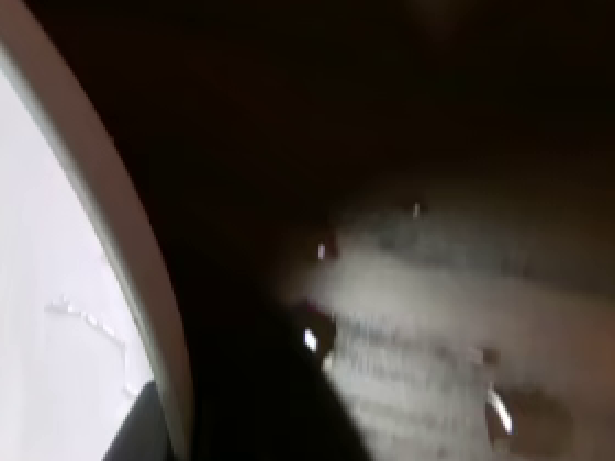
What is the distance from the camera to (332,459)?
0.134 metres

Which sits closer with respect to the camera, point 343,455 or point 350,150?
point 350,150

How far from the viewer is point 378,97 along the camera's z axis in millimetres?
104

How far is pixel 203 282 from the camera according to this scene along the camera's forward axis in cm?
12.2

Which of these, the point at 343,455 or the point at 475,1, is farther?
the point at 343,455

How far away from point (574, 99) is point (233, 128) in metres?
0.047

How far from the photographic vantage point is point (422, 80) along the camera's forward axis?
101 millimetres

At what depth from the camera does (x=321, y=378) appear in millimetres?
124

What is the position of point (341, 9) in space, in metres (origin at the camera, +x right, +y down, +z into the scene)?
(0.005, -0.031, 0.099)

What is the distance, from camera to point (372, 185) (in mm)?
110

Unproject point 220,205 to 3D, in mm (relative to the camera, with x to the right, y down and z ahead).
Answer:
(-14, -4, 116)

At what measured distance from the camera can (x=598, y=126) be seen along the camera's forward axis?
99mm

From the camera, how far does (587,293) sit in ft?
0.365

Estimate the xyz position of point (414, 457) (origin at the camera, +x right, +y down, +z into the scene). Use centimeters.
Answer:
(1.7, 3.9, 13.0)

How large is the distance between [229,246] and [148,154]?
2.0 centimetres

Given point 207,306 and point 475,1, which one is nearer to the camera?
point 475,1

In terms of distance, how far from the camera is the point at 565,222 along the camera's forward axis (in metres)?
0.107

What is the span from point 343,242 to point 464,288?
0.063 ft

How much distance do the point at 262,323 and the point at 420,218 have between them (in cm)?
3.2
